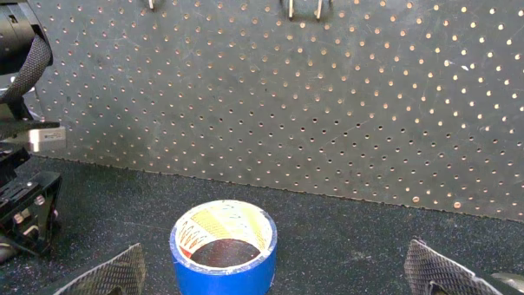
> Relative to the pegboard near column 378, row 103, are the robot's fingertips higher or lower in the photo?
lower
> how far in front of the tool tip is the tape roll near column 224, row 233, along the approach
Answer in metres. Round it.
0.15
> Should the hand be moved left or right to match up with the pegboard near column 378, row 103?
right
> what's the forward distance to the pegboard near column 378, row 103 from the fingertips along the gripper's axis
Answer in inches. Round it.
10
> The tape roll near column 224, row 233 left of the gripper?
yes
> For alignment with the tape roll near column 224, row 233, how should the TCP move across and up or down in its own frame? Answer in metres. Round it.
0.06 to the left, then 0.13 down
